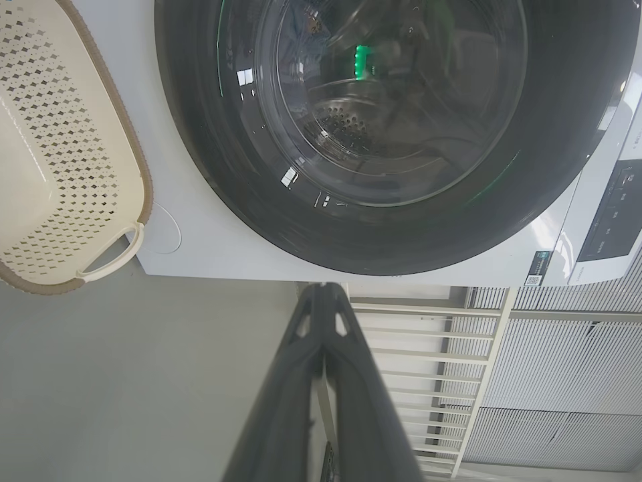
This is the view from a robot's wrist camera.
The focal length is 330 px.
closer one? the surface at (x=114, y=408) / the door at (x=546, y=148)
The door at (x=546, y=148).

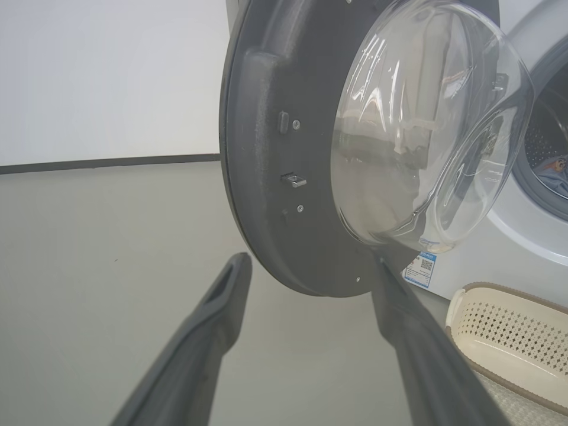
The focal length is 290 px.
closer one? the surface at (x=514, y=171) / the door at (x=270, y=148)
The door at (x=270, y=148).

